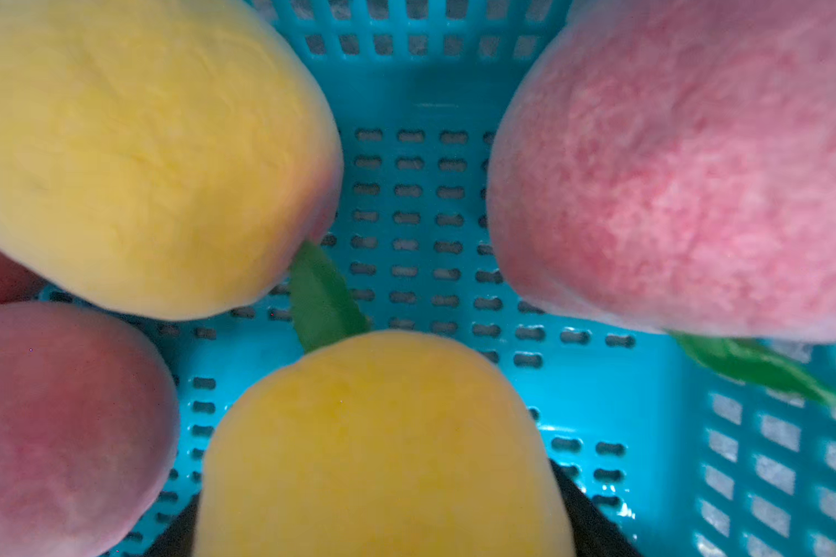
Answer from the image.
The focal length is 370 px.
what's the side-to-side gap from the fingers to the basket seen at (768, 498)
right by 0.099 metres
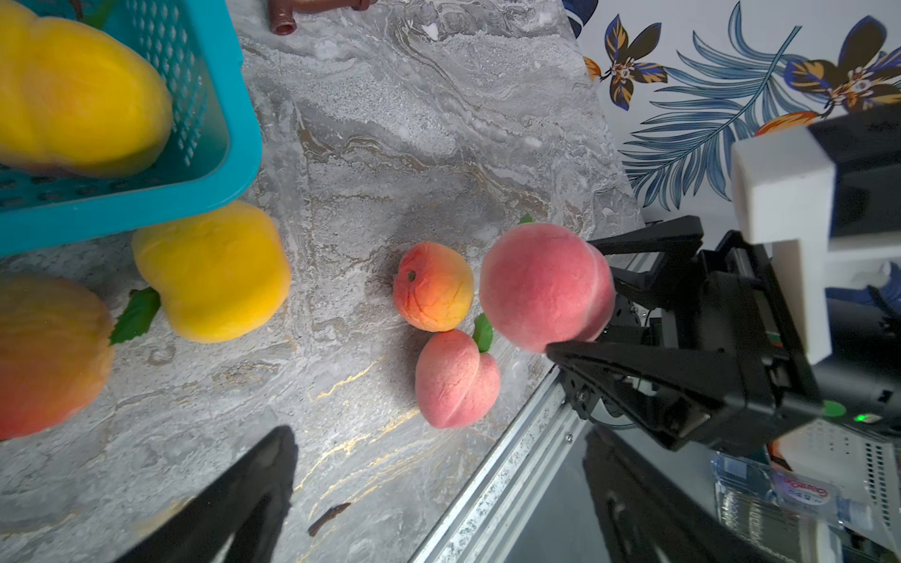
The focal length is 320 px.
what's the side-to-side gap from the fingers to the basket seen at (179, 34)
left by 0.132 metres
